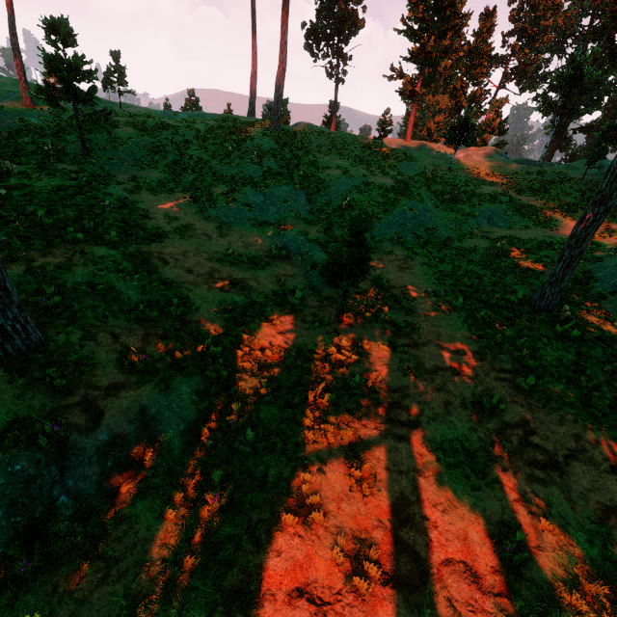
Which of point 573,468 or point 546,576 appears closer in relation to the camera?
point 546,576

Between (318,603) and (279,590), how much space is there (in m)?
0.59

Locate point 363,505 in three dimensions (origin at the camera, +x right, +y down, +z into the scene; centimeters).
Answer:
(101, 358, 560)

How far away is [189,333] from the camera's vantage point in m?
8.41

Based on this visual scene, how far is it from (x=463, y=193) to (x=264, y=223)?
14.8 meters

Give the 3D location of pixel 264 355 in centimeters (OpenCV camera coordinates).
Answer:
(-122, 130, 859)

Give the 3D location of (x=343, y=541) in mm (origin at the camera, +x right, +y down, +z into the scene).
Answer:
(576, 3809, 5047)

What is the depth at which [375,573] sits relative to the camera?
4.73 meters

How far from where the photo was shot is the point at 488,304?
11.9 m

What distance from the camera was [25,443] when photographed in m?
4.90

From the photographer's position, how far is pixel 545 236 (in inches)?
682

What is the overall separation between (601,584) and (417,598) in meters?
3.06

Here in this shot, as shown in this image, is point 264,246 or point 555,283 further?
point 264,246

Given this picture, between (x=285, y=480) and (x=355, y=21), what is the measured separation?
168 feet

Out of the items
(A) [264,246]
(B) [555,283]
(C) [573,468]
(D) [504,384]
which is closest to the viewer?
(C) [573,468]

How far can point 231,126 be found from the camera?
28625 millimetres

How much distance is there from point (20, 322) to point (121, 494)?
3.86 meters

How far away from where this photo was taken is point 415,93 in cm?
3672

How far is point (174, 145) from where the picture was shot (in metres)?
22.6

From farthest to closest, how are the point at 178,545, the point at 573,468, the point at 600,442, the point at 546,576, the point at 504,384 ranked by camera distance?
1. the point at 504,384
2. the point at 600,442
3. the point at 573,468
4. the point at 546,576
5. the point at 178,545

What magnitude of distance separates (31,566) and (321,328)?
7.67m

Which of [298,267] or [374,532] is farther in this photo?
[298,267]

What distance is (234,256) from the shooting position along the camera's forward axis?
1259cm
